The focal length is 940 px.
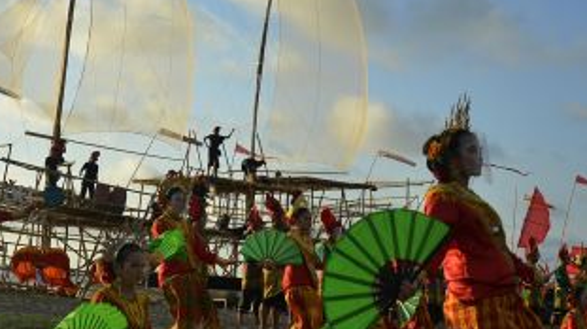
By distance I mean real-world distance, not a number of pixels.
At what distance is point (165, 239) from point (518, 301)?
15.0ft

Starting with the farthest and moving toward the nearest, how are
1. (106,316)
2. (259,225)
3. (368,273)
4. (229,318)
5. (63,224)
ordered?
(63,224), (229,318), (259,225), (106,316), (368,273)

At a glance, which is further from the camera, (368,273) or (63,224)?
(63,224)

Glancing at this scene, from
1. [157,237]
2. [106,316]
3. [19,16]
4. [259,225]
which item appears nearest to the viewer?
[106,316]

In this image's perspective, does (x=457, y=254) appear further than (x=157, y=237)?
No

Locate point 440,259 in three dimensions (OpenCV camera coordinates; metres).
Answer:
(0.70, 0.46, 4.55)

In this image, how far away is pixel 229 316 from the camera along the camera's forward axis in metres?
18.8

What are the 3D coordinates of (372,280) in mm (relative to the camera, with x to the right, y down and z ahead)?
(376, 555, 4514)

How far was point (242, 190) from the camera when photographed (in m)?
29.4

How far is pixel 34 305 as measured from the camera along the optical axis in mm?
17932

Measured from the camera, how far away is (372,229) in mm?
4474

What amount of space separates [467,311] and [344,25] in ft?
114

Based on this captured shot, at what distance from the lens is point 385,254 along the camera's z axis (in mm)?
4465

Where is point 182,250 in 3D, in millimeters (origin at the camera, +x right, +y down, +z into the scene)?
(-1097, 846, 9187)

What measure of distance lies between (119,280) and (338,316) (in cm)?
179

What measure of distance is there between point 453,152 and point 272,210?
6.90 metres

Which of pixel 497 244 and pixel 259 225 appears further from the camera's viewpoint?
pixel 259 225

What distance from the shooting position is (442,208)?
14.9 ft

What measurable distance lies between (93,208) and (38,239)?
2.23 m

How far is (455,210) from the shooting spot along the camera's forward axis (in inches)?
179

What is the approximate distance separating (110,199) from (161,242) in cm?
1523

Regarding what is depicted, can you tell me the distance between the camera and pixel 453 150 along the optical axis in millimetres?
4727

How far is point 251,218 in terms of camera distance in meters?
13.9
